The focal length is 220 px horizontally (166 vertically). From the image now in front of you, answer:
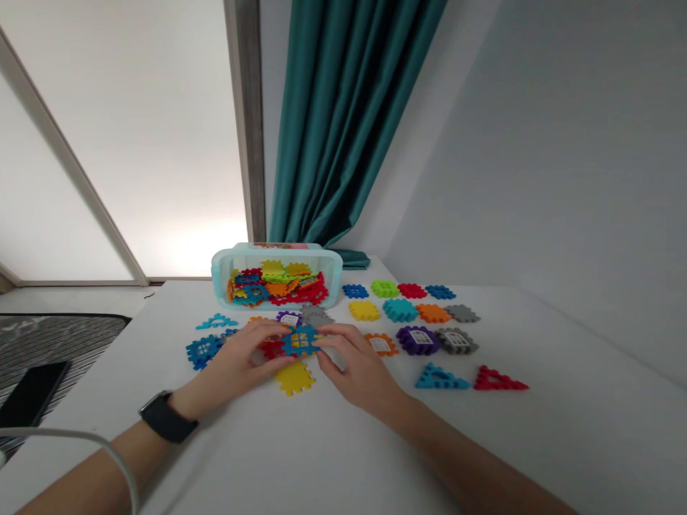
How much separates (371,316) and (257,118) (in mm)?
908

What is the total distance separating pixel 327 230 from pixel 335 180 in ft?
0.861

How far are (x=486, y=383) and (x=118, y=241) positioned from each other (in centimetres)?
161.7

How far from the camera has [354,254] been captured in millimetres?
1259

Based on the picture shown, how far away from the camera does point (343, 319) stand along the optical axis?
18.54 inches

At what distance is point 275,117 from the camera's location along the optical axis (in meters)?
0.756

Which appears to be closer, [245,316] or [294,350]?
[294,350]

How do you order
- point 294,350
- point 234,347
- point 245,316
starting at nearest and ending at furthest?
point 234,347, point 294,350, point 245,316

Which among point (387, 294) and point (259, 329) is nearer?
point (259, 329)

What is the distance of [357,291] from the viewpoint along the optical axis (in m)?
0.558

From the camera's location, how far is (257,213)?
98.1cm

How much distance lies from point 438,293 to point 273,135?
88.5 centimetres

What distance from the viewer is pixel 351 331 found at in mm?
301

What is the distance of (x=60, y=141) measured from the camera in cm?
60.5

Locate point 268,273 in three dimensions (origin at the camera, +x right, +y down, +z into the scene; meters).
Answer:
(-0.171, 0.049, 0.489)

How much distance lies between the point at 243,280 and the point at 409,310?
1.165 ft

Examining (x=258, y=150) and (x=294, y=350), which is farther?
(x=258, y=150)

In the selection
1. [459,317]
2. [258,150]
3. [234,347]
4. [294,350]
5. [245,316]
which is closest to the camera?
[234,347]

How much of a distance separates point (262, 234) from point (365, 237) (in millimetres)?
545

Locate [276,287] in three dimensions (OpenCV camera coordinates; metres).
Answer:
(-0.152, 0.091, 0.489)

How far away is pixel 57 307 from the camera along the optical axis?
2.948 feet

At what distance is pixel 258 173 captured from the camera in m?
0.857

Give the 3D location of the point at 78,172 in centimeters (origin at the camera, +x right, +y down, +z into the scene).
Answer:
(-108.9, -47.8, 69.1)
